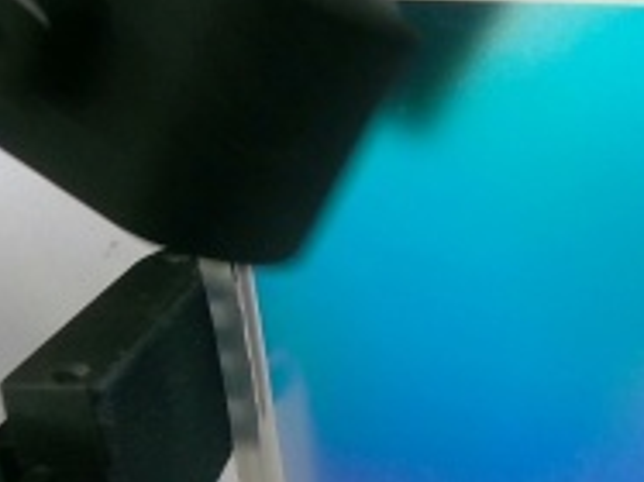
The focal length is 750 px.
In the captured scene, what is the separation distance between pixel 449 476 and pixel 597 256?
2.8cm

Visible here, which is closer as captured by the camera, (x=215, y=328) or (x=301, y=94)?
(x=301, y=94)

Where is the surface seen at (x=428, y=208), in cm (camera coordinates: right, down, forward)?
(1.0, -0.3, 6.9)

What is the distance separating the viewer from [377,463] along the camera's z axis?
3.04 inches

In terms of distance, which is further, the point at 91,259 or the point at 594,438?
the point at 91,259

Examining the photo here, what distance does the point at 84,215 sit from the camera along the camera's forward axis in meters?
0.34

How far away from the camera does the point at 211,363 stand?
79 millimetres

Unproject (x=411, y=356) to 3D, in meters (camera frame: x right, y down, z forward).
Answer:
(0.009, 0.011, 0.072)

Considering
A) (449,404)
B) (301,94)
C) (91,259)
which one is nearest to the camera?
(301,94)

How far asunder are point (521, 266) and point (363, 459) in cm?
2.7

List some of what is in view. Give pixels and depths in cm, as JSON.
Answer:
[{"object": "phone case", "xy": [556, 397], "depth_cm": 6.9}]

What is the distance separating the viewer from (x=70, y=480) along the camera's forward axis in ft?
0.21

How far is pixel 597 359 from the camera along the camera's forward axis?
6.7cm

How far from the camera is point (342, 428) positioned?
7.7cm

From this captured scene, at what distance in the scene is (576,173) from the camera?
6.4 cm

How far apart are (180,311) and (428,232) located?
0.03m

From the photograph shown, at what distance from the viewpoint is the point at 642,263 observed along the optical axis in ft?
0.21
